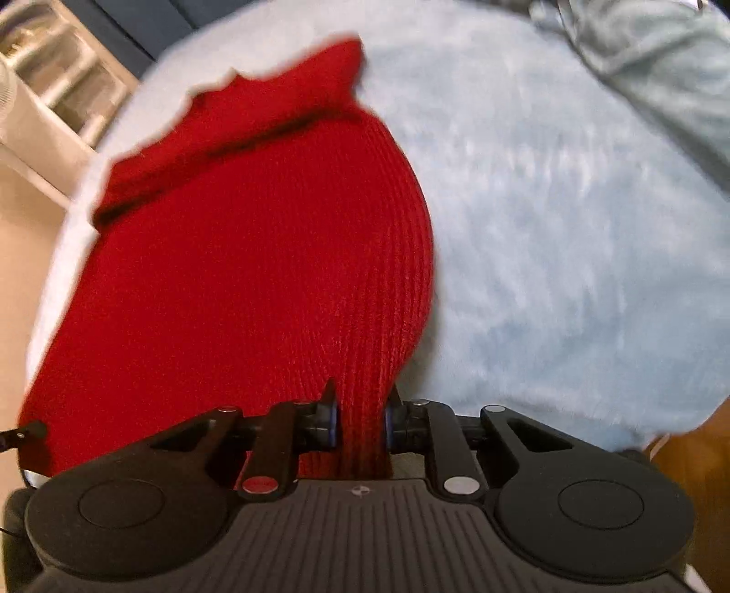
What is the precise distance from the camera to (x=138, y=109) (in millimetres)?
717

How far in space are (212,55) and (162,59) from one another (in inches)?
21.37

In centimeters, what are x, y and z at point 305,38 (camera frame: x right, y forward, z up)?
(-12.3, 53.9, 55.3)

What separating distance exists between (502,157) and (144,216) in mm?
430

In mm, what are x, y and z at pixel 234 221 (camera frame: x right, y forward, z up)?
(-126, 306, 80)

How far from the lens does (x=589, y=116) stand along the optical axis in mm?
260

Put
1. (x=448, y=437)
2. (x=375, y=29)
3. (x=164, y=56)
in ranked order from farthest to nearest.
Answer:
(x=164, y=56) > (x=375, y=29) > (x=448, y=437)

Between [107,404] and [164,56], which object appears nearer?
[107,404]

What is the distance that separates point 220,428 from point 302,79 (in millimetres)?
428

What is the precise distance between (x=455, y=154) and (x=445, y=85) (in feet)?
0.438

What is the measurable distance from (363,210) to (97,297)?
1.204ft

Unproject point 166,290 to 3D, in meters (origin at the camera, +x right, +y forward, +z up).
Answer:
(-0.198, 0.299, 0.014)

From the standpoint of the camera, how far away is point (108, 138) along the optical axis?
0.706 meters

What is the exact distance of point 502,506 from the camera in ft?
0.161

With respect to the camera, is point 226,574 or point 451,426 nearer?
point 226,574

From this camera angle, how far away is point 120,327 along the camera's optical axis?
0.300m

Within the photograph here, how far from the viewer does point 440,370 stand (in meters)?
0.215

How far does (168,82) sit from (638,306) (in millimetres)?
1174

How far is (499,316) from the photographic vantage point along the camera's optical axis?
21.8cm

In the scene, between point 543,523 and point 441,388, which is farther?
point 441,388

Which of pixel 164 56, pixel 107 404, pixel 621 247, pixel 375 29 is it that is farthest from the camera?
pixel 164 56

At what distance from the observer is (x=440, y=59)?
0.366 metres

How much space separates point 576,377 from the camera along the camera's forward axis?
185 millimetres
